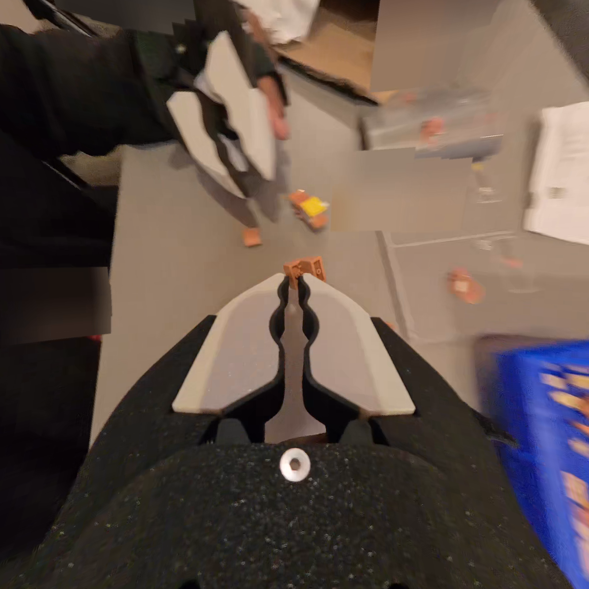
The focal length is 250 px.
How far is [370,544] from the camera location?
0.040 m

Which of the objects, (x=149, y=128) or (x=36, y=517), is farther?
(x=149, y=128)

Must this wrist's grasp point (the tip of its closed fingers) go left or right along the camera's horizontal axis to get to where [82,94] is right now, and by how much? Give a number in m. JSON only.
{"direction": "left", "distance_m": 0.228}

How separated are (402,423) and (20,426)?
29.4 centimetres

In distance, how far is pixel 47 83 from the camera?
0.850ft

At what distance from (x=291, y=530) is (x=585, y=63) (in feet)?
1.742

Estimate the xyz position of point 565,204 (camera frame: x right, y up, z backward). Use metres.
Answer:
(0.263, 0.087, -0.240)

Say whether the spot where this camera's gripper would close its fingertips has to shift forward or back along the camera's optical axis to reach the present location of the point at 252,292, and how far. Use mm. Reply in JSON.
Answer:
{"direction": "back", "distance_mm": 35}

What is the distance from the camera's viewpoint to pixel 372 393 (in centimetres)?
6.8

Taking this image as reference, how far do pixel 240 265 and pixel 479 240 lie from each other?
23.9 cm

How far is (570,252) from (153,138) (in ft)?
1.539

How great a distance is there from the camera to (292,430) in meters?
0.210

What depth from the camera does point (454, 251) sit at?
0.786 ft

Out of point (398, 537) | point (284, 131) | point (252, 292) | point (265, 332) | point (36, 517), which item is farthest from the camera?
point (36, 517)

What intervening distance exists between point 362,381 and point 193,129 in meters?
0.219

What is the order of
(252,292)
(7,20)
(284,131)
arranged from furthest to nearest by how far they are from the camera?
(7,20) → (284,131) → (252,292)

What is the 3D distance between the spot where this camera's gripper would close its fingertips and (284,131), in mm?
127

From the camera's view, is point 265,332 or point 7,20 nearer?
point 265,332

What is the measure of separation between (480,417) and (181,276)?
301mm

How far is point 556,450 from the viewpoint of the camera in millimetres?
146

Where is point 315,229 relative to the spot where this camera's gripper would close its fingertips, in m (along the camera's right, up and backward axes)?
(0.023, 0.061, -0.121)

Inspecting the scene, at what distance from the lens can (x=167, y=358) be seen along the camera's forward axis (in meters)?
0.077

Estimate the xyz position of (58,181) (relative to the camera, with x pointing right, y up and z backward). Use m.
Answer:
(-0.253, 0.121, -0.265)

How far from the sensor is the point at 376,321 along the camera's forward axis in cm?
9.3

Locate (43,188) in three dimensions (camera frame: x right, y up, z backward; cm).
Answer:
(-24.7, 10.4, -24.2)

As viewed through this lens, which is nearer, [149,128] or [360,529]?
[360,529]

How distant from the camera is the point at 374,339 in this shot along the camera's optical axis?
0.086m
